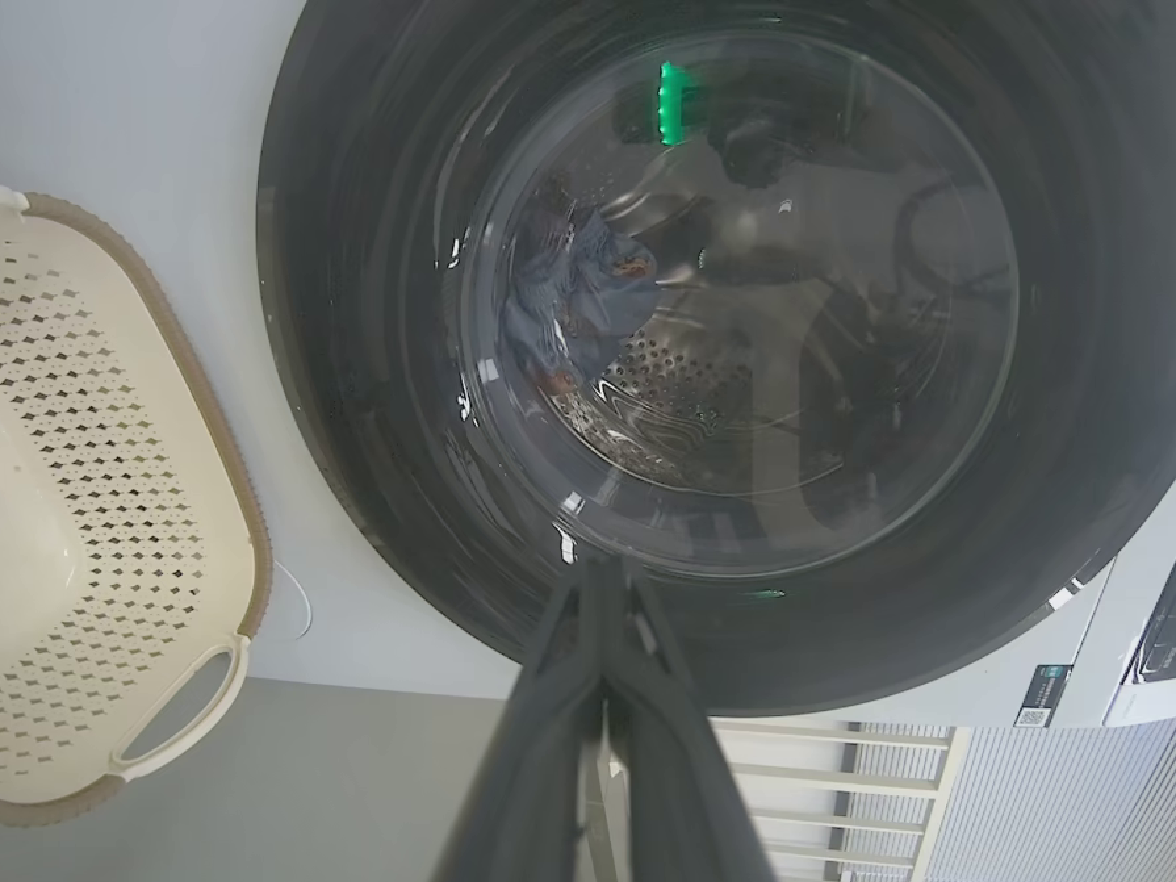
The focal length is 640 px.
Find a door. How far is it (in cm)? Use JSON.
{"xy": [1095, 396], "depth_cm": 28.7}
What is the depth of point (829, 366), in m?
0.361
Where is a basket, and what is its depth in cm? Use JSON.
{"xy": [214, 434], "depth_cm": 40.5}
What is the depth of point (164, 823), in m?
0.483
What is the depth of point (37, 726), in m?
0.348
